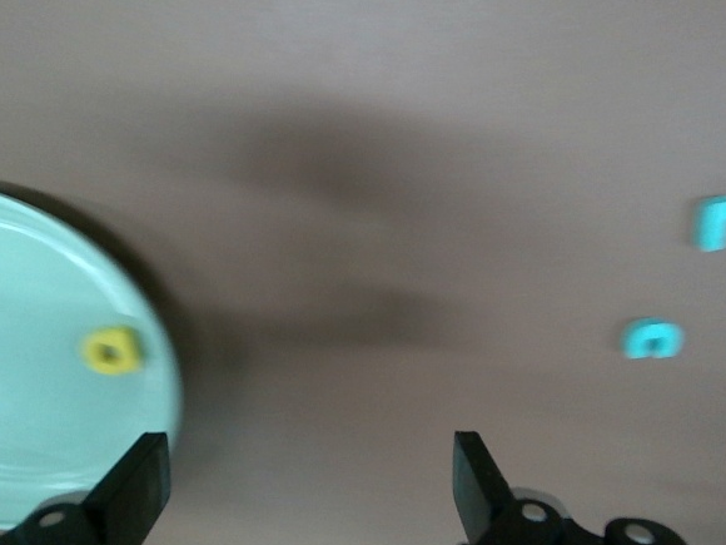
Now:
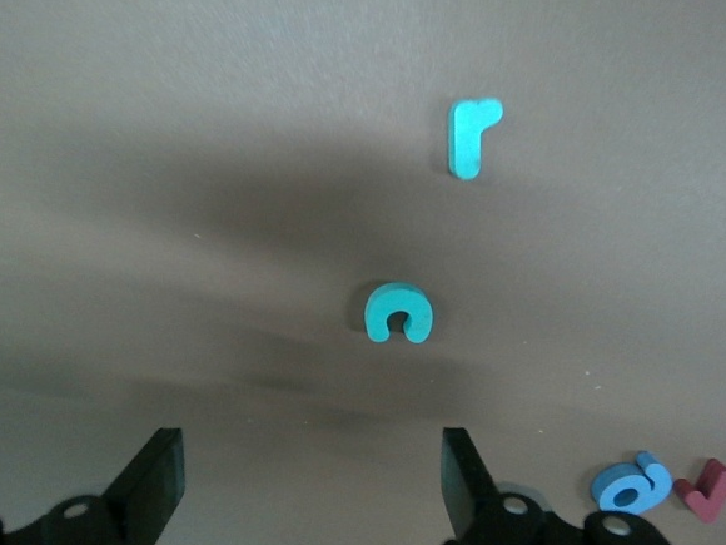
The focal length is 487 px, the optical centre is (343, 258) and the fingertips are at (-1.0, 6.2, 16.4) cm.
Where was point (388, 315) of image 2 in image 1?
[649, 342]
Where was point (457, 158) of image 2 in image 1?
[706, 239]
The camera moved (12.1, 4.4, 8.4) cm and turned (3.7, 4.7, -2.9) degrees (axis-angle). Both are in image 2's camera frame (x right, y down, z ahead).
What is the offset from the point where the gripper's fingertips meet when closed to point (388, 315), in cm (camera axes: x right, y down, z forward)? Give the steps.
Same point in image 1: (649, 342)
Lens distortion: small
Without the rotation = (649, 342) rotated by (-3.7, -4.7, 2.9) degrees = (594, 384)
Parallax in x = 594 - 388 = 206 px
Pixels from centre = 594 - 343 = 251 px
Depth = (focal length * move right - pixels from centre * move ahead) / parallax = (487 * 12.1 - 251 * 8.4) / 206 = (5892.7 - 2108.4) / 206 = 3784.3 / 206 = 18.4 cm
Right of the camera = (x - centre x) * depth / focal length = (388 - 343) * 18.4 / 487 = 1.7 cm
Down from the camera = (y - centre y) * depth / focal length = (315 - 258) * 18.4 / 487 = 2.2 cm
Offset = (right, down, depth) - fingertips = (1.7, 2.2, 18.4) - (-1.0, 6.2, 16.4) = (2.7, -4.0, 2.0) cm
Would closing now pinch that exact spot? no
